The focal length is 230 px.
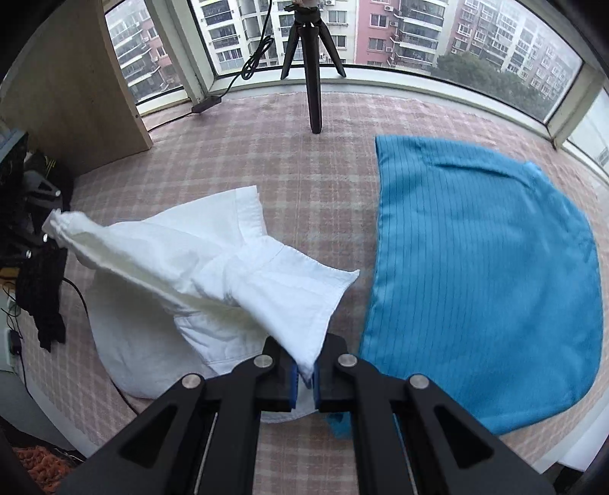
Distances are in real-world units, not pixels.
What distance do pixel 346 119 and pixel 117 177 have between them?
408 millimetres

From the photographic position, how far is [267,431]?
184 mm

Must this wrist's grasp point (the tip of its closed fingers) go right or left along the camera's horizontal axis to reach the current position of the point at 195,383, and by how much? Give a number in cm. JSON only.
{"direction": "left", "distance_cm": 3.6}

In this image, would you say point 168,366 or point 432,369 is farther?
point 168,366

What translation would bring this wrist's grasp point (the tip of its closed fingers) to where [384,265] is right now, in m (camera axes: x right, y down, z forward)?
(0.048, -0.030, 0.009)

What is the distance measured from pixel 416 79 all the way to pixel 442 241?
42.1 centimetres

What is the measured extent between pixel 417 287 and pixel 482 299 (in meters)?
0.053

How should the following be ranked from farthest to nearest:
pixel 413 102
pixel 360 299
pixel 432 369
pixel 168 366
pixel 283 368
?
1. pixel 413 102
2. pixel 360 299
3. pixel 168 366
4. pixel 432 369
5. pixel 283 368

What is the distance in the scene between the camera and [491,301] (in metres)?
0.122

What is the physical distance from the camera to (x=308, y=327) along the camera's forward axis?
0.092 metres

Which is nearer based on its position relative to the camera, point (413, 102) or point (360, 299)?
point (360, 299)

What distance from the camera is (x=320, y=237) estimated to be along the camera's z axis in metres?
0.244

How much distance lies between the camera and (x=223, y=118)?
1.047 ft

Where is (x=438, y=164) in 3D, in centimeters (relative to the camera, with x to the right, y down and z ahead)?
(10.3, -6.9, 15.0)

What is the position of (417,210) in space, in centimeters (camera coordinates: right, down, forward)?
(7.6, -3.0, 14.4)

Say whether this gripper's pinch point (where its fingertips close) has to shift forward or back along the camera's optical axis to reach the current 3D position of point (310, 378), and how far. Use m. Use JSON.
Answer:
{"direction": "back", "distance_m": 0.049}

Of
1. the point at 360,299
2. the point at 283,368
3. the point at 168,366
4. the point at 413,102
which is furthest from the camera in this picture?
the point at 413,102

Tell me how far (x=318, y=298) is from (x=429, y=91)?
1.462ft

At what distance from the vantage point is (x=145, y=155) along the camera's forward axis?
31.9 cm

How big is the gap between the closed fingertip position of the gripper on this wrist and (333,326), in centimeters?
9.4

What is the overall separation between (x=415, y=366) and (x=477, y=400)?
6.8cm

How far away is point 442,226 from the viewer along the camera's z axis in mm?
134

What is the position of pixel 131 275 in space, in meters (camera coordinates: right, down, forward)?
(-0.118, 0.014, 0.128)

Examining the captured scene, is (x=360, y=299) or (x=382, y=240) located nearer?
(x=382, y=240)

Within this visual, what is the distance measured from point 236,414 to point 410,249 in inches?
5.01

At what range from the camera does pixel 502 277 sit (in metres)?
0.124

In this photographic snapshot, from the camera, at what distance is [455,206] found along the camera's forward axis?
136 mm
